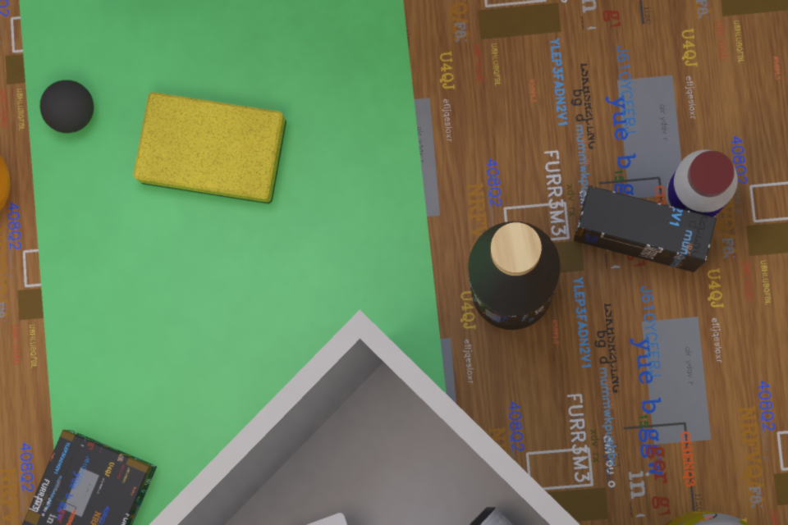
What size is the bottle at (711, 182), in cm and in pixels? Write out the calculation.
Actual size ≈ 4.3 cm
Edge pixels: (674, 173), (734, 189)
Size in pixels = sqrt((734 - 674)^2 + (189 - 173)^2) = 62 px
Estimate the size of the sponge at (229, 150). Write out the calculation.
Actual size ≈ 10.4 cm
Edge pixels: (140, 136), (279, 158)
Size in pixels = sqrt((279 - 140)^2 + (158 - 136)^2) = 141 px
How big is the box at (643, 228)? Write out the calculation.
Actual size ≈ 9.2 cm
Edge pixels: (580, 212), (709, 246)
Size in pixels = sqrt((709 - 580)^2 + (246 - 212)^2) = 133 px
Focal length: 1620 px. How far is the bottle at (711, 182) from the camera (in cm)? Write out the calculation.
Depth = focal length * actual size / size in pixels = 1620 * 4.3 / 62 = 112.4 cm
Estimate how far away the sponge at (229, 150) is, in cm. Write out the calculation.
Depth = focal length * actual size / size in pixels = 1620 * 10.4 / 141 = 119.5 cm
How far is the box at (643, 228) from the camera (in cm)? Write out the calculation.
Depth = focal length * actual size / size in pixels = 1620 * 9.2 / 133 = 112.1 cm
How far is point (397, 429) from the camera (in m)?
1.184
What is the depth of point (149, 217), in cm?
121.8
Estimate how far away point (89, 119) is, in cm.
120.9
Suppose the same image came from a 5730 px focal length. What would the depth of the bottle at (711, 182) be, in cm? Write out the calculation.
Depth = focal length * actual size / size in pixels = 5730 * 4.3 / 62 = 397.4 cm
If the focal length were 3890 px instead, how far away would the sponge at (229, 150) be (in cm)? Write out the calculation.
Depth = focal length * actual size / size in pixels = 3890 * 10.4 / 141 = 286.9 cm
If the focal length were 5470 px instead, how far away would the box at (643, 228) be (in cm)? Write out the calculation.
Depth = focal length * actual size / size in pixels = 5470 * 9.2 / 133 = 378.4 cm
